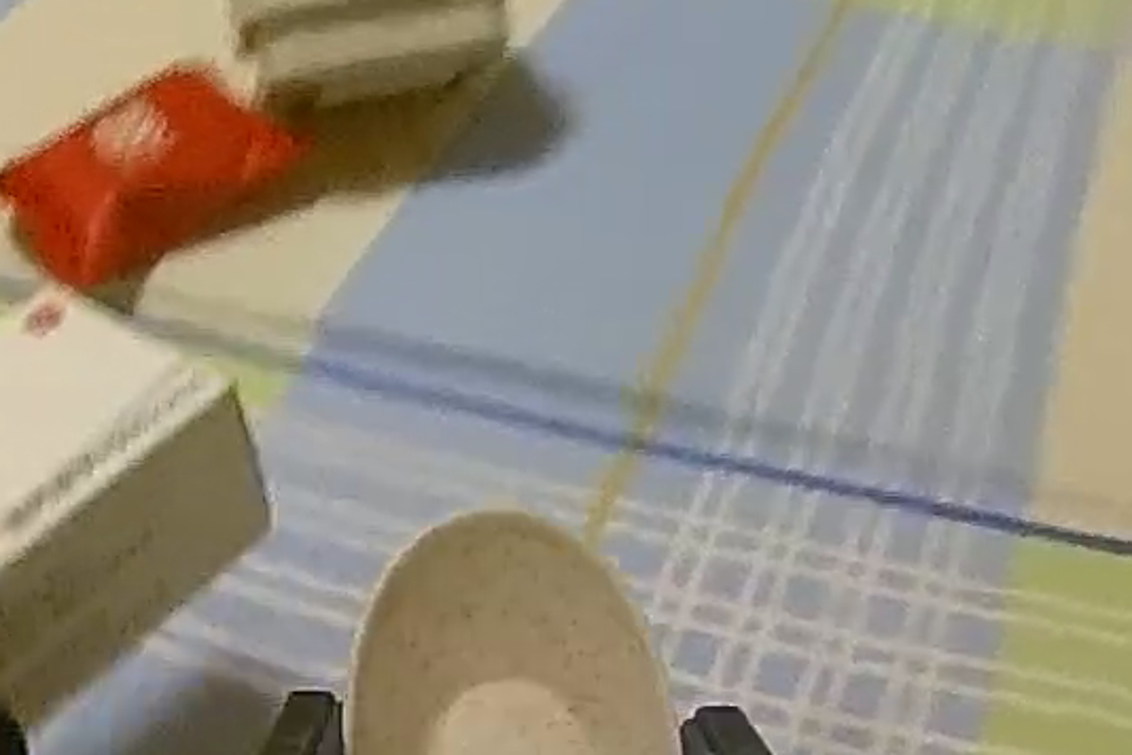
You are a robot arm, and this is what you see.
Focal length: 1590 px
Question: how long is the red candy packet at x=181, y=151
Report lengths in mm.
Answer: roughly 60 millimeters

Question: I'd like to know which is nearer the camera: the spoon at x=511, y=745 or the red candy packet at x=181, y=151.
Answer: the spoon

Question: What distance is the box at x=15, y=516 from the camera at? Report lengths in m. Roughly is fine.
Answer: roughly 0.19 meters

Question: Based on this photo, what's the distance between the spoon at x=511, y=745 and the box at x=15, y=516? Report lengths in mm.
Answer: roughly 77 millimeters

